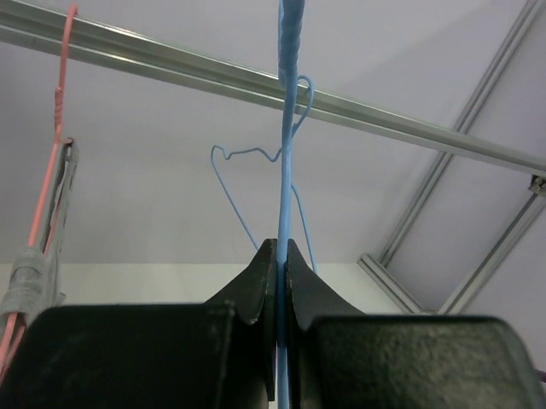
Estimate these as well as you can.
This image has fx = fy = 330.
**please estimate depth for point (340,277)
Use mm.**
roughly 987 millimetres

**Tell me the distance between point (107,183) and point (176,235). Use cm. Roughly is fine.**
roughly 19 centimetres

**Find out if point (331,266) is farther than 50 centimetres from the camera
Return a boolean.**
true

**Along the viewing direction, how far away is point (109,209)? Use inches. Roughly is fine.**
roughly 26 inches

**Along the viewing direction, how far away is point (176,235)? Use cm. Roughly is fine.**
roughly 76 centimetres

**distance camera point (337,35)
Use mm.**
roughly 641 millimetres

